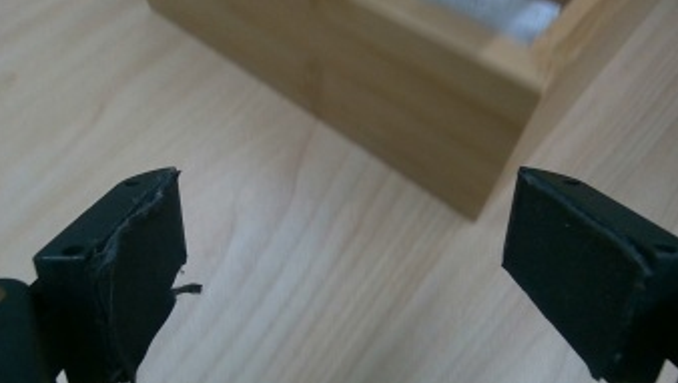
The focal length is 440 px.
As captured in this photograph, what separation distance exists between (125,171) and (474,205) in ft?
0.509

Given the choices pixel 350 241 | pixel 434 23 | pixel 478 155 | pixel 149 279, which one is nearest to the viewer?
pixel 149 279

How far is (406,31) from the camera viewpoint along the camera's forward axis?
0.137 m

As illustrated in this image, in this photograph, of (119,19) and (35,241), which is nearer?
(35,241)

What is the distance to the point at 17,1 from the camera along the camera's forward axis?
0.891ft

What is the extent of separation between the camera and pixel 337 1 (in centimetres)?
14.9

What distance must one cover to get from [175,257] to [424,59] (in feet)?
0.323

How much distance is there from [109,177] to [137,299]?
5.83 inches

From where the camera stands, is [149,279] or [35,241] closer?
[149,279]

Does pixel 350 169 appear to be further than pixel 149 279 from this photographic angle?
Yes

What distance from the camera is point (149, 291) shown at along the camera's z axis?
7.4 centimetres

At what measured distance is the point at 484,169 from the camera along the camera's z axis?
156 mm

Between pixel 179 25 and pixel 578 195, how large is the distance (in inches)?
9.53

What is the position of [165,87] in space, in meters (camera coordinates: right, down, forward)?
(-0.092, -0.055, 0.227)

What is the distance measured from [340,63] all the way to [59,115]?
153 mm

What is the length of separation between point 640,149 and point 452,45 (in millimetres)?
125

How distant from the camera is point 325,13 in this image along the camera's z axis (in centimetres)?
15.7

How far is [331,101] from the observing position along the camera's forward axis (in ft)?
0.634

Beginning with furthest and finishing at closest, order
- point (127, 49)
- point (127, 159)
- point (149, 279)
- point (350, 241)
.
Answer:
1. point (127, 49)
2. point (127, 159)
3. point (350, 241)
4. point (149, 279)

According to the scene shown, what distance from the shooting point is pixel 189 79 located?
0.753 ft

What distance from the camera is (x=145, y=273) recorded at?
7.3cm

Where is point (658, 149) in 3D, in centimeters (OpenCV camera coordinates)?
(14.1, -1.8, 19.9)

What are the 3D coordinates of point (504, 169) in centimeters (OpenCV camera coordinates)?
(5.6, -0.7, 15.1)
